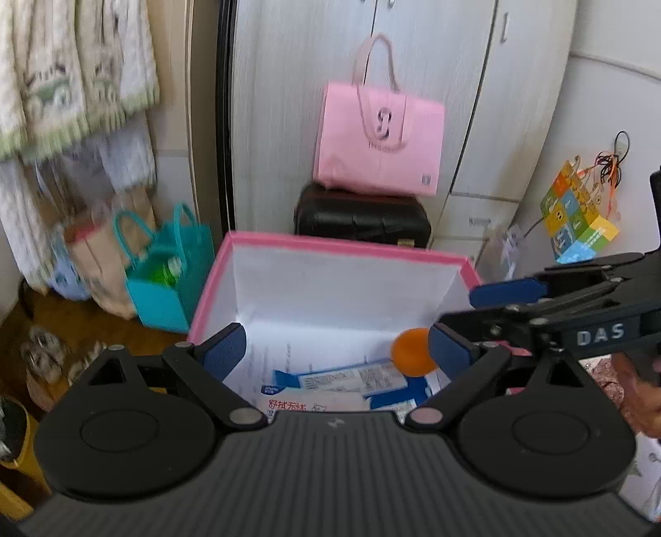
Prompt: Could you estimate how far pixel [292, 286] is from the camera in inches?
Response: 10.4 inches

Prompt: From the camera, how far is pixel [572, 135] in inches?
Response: 29.1 inches

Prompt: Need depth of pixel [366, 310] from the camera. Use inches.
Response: 11.1 inches

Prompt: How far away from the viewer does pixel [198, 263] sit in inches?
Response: 32.1 inches

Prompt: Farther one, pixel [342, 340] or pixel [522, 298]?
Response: Pixel [342, 340]

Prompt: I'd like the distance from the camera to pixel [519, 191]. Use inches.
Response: 39.2 inches

